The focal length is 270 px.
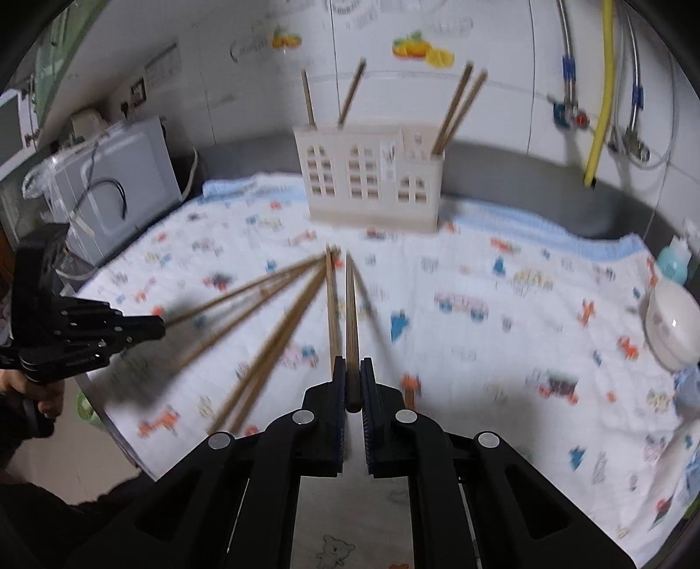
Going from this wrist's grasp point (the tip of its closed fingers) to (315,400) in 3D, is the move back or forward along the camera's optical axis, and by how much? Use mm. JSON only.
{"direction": "back", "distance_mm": 38}

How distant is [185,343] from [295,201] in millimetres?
318

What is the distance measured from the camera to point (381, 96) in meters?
0.355

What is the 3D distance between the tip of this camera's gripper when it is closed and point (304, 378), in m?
0.088

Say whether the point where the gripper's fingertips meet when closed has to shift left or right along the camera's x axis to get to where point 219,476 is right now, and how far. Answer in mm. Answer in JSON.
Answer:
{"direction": "left", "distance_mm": 34}

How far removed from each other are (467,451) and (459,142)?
16.82 inches

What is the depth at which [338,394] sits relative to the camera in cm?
9.5

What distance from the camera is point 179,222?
46.4cm

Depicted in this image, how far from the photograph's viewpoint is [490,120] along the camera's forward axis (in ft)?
1.044

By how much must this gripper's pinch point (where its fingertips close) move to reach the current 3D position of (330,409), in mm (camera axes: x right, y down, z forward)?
(-7, 1, -44)

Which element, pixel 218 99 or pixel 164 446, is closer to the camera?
pixel 164 446

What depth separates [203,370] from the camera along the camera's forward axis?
0.214 metres

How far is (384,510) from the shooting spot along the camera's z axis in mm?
128

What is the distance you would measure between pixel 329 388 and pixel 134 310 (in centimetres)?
33.5

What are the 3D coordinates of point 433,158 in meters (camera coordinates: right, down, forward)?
(0.098, -0.163, 0.273)

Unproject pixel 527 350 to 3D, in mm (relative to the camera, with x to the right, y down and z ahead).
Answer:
(162, 47, 202)

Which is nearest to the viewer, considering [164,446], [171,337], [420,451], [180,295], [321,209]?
[420,451]

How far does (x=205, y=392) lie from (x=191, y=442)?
0.048 meters

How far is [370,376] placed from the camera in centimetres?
10.6

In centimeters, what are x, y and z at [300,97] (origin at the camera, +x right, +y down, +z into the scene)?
(-9.1, -37.3, 39.5)

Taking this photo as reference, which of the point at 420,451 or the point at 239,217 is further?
the point at 239,217

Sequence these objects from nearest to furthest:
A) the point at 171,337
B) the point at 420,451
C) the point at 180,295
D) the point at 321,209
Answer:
the point at 420,451 → the point at 171,337 → the point at 180,295 → the point at 321,209

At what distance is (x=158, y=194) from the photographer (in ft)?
1.616

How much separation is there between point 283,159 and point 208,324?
369 mm

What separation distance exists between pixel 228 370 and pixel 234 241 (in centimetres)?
22.5

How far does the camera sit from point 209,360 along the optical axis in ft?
0.726

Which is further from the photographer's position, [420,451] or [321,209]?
[321,209]
